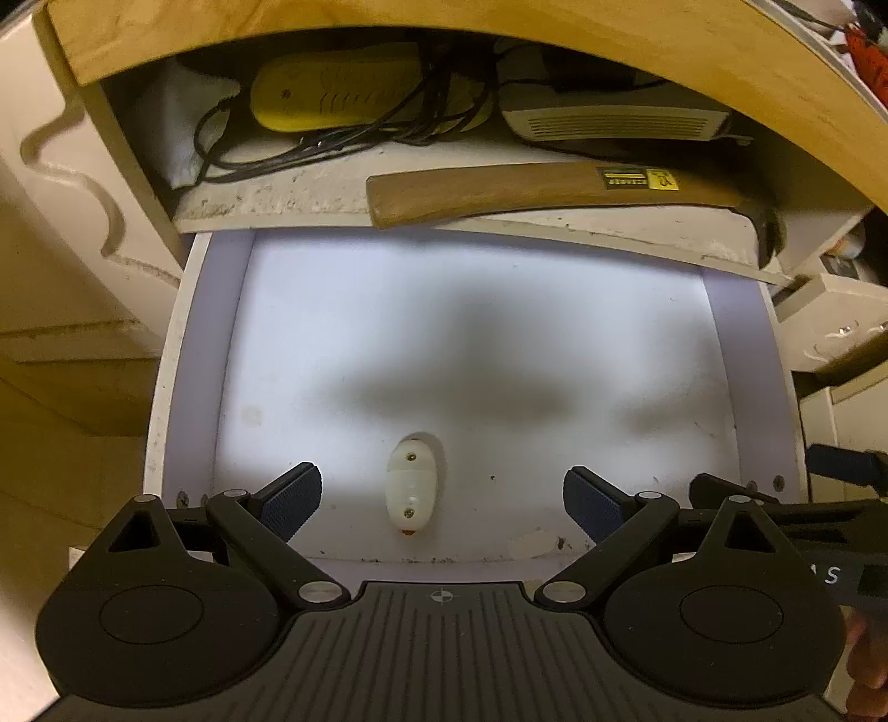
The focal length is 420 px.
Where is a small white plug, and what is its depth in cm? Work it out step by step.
Position in the image: (411, 489)
Opposite edges: (385, 487), (436, 487)
Apparent size = 436 - 385 = 51 px
Real size ≈ 3.0 cm
Depth = focal length · real size / apparent size = 420 · 3.0 / 51 = 24.7 cm
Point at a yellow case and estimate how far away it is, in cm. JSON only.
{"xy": [333, 95], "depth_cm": 19.1}
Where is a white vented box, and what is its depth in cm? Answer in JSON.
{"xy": [616, 120], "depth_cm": 21.7}
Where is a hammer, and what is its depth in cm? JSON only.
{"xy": [533, 192], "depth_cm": 21.1}
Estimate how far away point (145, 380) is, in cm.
36.7
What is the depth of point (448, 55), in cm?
19.1
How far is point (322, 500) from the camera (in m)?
0.25
